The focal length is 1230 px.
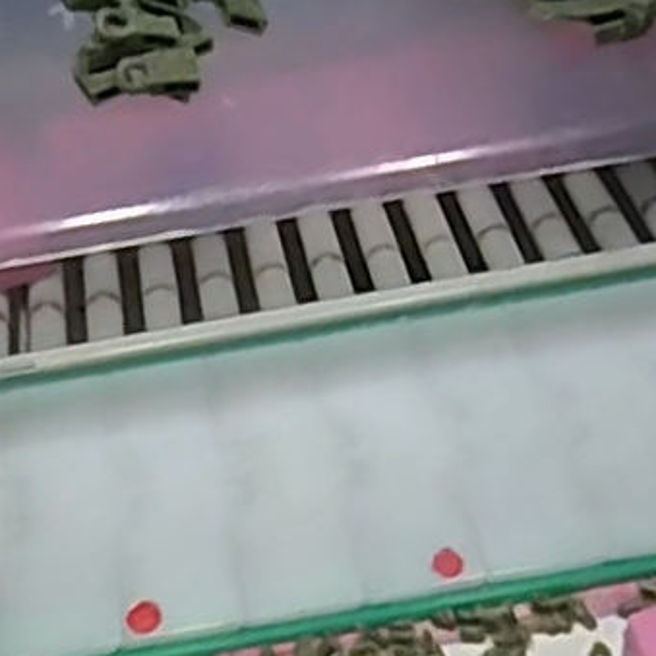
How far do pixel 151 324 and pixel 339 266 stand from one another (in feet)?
0.269

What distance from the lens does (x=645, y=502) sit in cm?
40.5

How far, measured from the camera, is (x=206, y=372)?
457 millimetres

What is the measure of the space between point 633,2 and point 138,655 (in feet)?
0.870

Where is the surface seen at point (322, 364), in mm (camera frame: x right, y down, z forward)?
(-2, 13, 455)

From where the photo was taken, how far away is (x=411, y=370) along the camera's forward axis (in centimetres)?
44.8

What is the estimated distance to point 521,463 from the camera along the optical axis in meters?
0.418

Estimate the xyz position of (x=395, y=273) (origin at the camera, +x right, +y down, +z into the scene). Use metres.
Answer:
(0.028, -0.023, 0.511)

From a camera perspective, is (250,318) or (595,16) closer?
(595,16)

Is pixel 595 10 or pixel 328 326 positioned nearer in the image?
pixel 595 10

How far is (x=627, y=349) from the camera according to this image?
1.471ft

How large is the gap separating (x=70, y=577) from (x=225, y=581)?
5.0cm

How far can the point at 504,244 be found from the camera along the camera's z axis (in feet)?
1.686

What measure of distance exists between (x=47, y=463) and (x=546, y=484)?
0.557ft

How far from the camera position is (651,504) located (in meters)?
0.405

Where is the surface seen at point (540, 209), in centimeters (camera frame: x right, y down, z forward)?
(8.9, -5.0, 51.8)

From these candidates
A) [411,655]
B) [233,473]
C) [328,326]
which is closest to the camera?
[411,655]

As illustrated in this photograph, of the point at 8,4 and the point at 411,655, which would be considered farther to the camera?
the point at 8,4

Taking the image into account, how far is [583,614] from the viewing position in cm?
39.1

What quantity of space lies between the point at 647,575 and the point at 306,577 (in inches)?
4.15

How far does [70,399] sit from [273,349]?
0.078 metres

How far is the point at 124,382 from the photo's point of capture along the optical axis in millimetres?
457

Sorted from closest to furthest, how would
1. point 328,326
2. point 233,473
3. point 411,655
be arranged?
1. point 411,655
2. point 233,473
3. point 328,326
